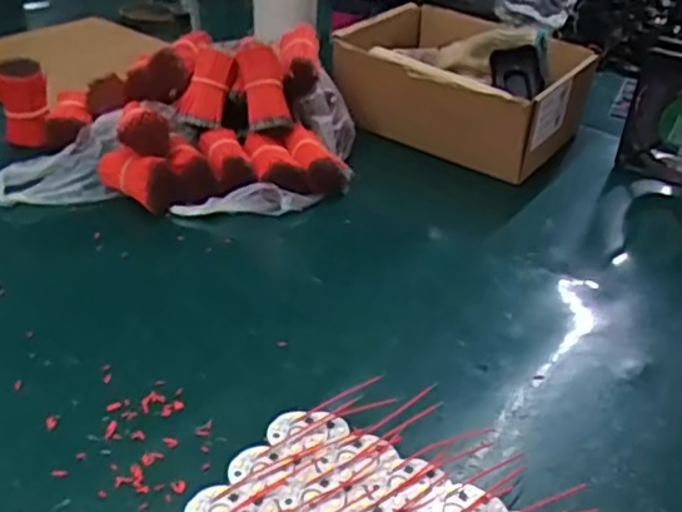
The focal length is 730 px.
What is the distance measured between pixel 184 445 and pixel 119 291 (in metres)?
0.147

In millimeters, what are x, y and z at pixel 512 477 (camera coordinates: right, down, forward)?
(91, 118, 375)

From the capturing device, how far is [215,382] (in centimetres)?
43.4

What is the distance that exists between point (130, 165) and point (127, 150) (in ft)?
0.043

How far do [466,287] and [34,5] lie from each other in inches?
30.02

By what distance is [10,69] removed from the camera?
635 millimetres

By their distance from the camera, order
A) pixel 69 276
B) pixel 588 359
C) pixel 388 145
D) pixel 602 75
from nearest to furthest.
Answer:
pixel 588 359
pixel 69 276
pixel 388 145
pixel 602 75

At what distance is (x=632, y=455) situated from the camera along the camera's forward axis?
395 mm

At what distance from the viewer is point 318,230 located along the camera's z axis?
0.585 meters

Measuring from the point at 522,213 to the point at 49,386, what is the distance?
398 millimetres

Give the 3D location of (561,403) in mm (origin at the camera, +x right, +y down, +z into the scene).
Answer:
(134, 89, 427)

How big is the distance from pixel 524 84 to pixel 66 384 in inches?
21.13

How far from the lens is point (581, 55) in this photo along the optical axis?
28.92 inches

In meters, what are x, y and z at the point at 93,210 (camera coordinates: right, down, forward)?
(-0.189, -0.034, 0.587)

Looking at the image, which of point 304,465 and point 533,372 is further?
point 533,372

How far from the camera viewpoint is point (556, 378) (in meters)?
0.444

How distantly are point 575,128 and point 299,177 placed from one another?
0.981 feet

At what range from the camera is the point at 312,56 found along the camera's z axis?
25.76 inches

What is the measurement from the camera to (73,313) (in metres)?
0.477

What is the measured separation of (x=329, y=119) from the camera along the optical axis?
2.187 ft

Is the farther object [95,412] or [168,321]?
[168,321]

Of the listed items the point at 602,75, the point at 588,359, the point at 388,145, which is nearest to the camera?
the point at 588,359

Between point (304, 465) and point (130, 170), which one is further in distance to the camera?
point (130, 170)
